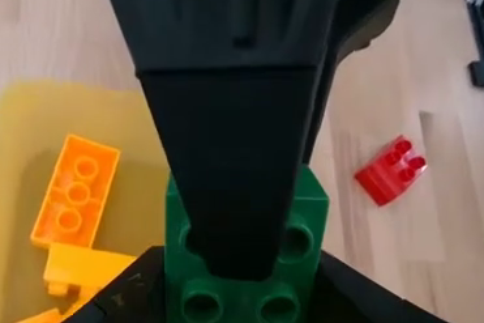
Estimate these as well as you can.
Q: With depth measured from the camera, does `depth(the red block at pixel (389, 174)) > depth(the green block at pixel (221, 307))` hold?
A: Yes.
Q: With equal real widths, which would appear narrower in the image: the green block at pixel (221, 307) or the red block at pixel (389, 174)?
A: The red block.
Q: If the red block at pixel (389, 174) is going to bump into the green block at pixel (221, 307) by moving sideways, it has to move which way in the picture, right or left?
A: Left.
Q: If I want to set a napkin beside the green block at pixel (221, 307) on the side facing the red block at pixel (389, 174), which side of the green block at pixel (221, 307) is that in the image, right or left?
A: Right.
